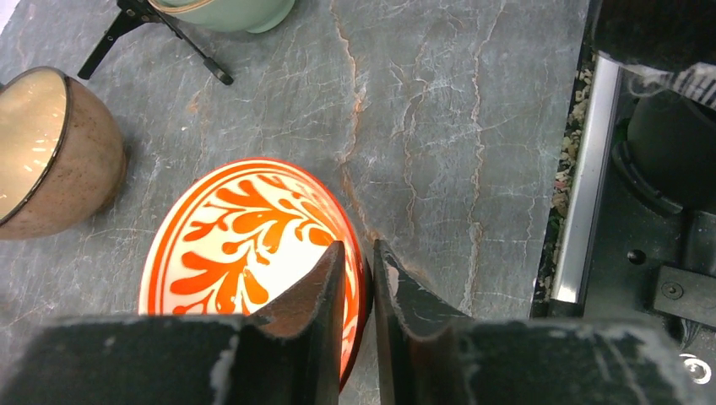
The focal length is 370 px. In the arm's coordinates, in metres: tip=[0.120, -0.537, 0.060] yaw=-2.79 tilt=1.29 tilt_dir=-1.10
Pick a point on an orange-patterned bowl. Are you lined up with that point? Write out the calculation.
Orange-patterned bowl: pixel (257, 219)
Going straight down, the gripper lands at: (393, 269)
Gap right in the picture ≈ -0.062 m
Gap up in the picture ≈ 0.025 m
Picture right, in the arm's axes = (cos(yaw), sin(yaw)) = (cos(-2.79), sin(-2.79)) = (-0.939, -0.344)
Picture up, in the arm's axes = (-sin(yaw), cos(yaw)) = (0.344, -0.939)
Move = gap right · picture right + gap up · picture up = -0.062 · (-0.939, -0.344) + 0.025 · (0.344, -0.939) = (0.067, -0.002) m
Target = tip + move = (0.120, -0.537) + (0.067, -0.002) = (0.187, -0.539) m
Distance to move = √(0.067² + (-0.002)²) = 0.067 m
Lined up (within 0.02 m)? 0.067 ≥ 0.02, so no
